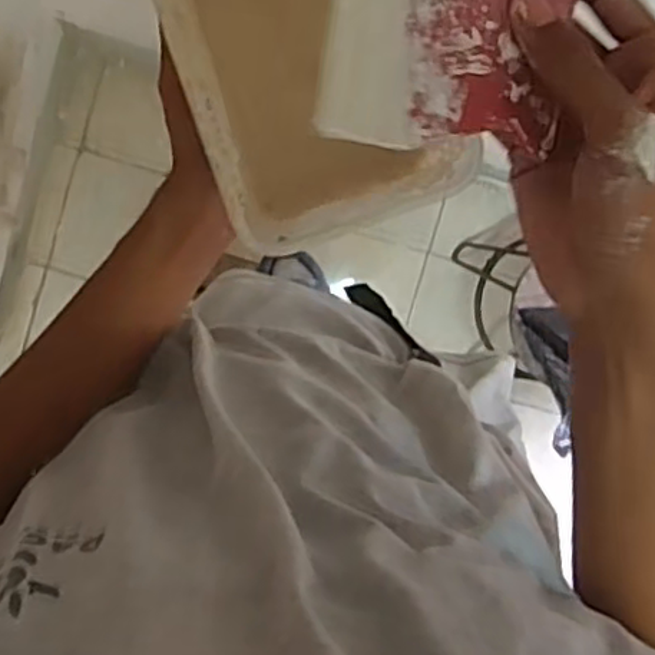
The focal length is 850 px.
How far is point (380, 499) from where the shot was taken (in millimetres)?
368

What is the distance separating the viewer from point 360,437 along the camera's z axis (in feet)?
1.385

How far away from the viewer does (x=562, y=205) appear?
13.30 inches

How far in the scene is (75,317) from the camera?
1.515 ft

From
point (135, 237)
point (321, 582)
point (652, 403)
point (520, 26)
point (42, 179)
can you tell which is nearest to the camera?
point (321, 582)

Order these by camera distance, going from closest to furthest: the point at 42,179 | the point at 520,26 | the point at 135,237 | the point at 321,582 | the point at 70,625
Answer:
the point at 70,625 → the point at 321,582 → the point at 520,26 → the point at 135,237 → the point at 42,179

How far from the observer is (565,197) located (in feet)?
1.097

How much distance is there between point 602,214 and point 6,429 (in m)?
0.318

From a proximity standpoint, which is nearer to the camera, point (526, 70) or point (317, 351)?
point (526, 70)

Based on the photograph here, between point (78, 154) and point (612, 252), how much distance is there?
1.897m

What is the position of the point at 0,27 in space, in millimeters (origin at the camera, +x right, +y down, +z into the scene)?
(-575, -528, 1442)

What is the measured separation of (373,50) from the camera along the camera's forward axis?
0.958ft

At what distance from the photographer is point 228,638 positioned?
0.852 ft

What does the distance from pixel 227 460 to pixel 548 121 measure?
0.622 ft

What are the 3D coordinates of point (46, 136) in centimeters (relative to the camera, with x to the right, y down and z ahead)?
(-67.0, -45.5, 197.7)

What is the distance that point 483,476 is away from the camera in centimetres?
44.1

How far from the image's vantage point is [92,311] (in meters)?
0.463

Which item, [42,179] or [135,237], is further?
[42,179]

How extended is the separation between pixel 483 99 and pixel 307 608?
0.191 metres

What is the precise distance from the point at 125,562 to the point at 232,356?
0.640 feet

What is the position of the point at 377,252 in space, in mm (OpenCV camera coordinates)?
(122, -185, 2095)

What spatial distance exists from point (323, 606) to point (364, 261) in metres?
1.833
